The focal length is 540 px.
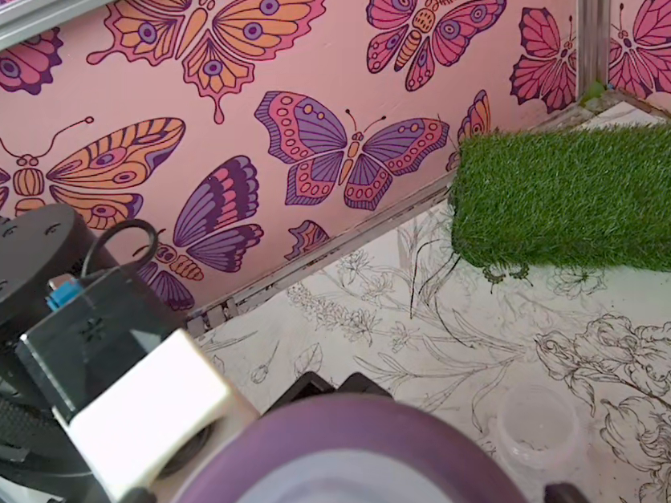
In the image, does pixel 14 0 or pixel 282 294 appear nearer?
pixel 14 0

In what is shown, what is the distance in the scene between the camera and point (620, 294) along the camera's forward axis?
0.571 m

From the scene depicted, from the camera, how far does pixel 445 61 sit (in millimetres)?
734

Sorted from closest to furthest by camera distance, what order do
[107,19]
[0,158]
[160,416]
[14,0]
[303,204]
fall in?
[160,416], [14,0], [107,19], [0,158], [303,204]

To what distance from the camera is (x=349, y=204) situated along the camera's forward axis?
0.811m

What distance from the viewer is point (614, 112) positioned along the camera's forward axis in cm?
77.5

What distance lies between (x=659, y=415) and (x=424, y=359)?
222 mm

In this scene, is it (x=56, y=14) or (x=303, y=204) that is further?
(x=303, y=204)

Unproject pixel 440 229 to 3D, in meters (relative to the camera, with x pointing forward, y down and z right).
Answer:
(0.715, -0.030, 0.140)

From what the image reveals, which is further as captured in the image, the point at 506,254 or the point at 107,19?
the point at 506,254

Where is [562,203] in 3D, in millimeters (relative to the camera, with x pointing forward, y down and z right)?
(622, -54, 265)

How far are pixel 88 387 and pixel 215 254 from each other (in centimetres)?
66.6

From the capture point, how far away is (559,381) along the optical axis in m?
0.531

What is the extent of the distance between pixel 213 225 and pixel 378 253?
22.9 centimetres

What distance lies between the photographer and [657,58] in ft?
2.356

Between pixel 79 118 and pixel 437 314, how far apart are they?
0.453 metres

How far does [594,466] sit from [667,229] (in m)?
0.239

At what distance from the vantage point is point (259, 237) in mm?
785

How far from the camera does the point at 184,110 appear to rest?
2.101 ft

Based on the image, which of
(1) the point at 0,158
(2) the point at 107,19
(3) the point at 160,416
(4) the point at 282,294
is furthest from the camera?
(4) the point at 282,294

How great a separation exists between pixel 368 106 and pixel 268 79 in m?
0.148

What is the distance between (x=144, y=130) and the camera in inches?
25.08

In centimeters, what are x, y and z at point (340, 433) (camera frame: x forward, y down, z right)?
(7.9, 2.4, 0.1)
